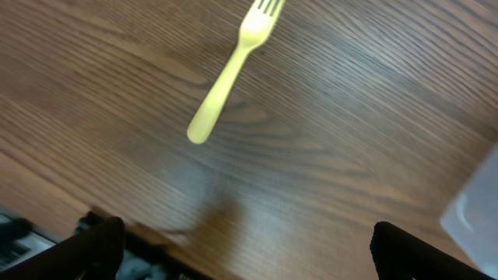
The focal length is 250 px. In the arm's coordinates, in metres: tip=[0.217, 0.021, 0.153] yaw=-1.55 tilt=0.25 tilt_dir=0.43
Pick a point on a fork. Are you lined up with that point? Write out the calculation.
Fork: pixel (261, 16)
Spot straight below the gripper: (265, 137)
Offset right in the image ≈ -0.005 m
Offset up in the image ≈ 0.110 m
Image right, in the arm's axes = (cos(yaw), sin(yaw)) = (cos(-1.55), sin(-1.55)) = (0.021, -1.000)
Image up, in the arm's axes = (-sin(yaw), cos(yaw)) = (1.000, 0.021)
Move = offset right * image right + offset up * image up = -0.005 * (0.021, -1.000) + 0.110 * (1.000, 0.021) = (0.110, 0.007) m
Goal = tip + move = (0.217, 0.021) + (0.110, 0.007) = (0.327, 0.028) m
Distance to move = sqrt(0.110^2 + 0.007^2) = 0.110 m
Lined up (within 0.02 m)? 0.110 >= 0.02, so no
